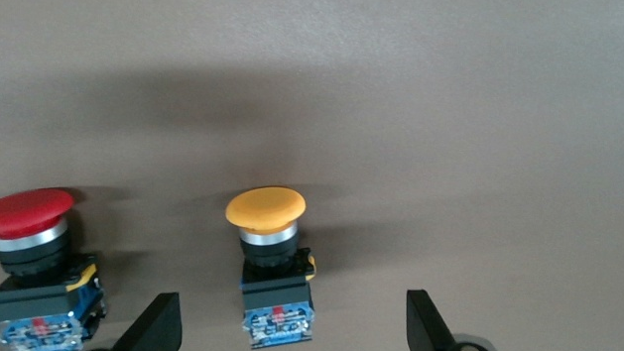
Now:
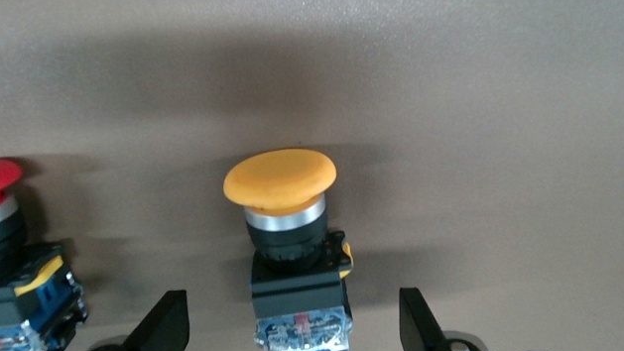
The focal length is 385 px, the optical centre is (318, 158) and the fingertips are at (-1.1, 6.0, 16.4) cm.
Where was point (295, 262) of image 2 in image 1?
[274, 268]
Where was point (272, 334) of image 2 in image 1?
[255, 322]
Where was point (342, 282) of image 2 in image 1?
[307, 283]
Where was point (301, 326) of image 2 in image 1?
[277, 316]
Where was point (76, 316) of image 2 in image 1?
[99, 313]
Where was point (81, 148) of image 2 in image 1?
[115, 181]
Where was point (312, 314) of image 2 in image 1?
[286, 307]
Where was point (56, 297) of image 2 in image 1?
[88, 296]
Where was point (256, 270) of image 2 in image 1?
[246, 273]
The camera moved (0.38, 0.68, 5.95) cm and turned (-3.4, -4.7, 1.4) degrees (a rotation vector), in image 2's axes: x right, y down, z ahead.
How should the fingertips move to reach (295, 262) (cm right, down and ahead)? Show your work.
Match in image 1: (274, 268)
Lens distortion: small
Corrected for the turn = (274, 268) rotated by (3.4, 4.7, -1.4) degrees = (309, 244)
Parallax in y = 244 - 262 = -18 px
Pixels from centre = 244 - 158 = 86 px
Depth = (focal length × move down - pixels from centre × move ahead) / parallax = (385 × 0.68 - 86 × 5.95) / (-18) = (261.8 - 511.7) / (-18) = -249.9 / (-18) = 13.9 cm
Right of the camera = (x - centre x) × depth / focal length = (295 - 318) × 13.9 / 385 = -0.8 cm
Down from the camera = (y - centre y) × depth / focal length = (262 - 158) × 13.9 / 385 = 3.8 cm
From the fingertips = (right, down, depth) - fingertips = (-0.8, 3.8, 13.9) - (-1.1, 6.0, 16.4) = (0.3, -2.2, -2.5) cm
Between the fingers? no
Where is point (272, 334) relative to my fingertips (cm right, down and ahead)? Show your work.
Match in image 1: (255, 322)
Lens distortion: small
Corrected for the turn = (255, 322) rotated by (3.4, 4.7, -1.4) degrees = (292, 295)
Parallax in y = 295 - 334 = -39 px
Pixels from centre = 295 - 158 = 137 px
Depth = (focal length × move down - pixels from centre × move ahead) / parallax = (385 × 0.68 - 137 × 5.95) / (-39) = (261.8 - 815.15) / (-39) = -553.35 / (-39) = 14.2 cm
Right of the camera = (x - centre x) × depth / focal length = (272 - 318) × 14.2 / 385 = -1.7 cm
Down from the camera = (y - centre y) × depth / focal length = (334 - 158) × 14.2 / 385 = 6.5 cm
From the fingertips = (right, down, depth) - fingertips = (-1.7, 6.5, 14.2) - (-1.1, 6.0, 16.4) = (-0.6, 0.5, -2.2) cm
Between the fingers? yes
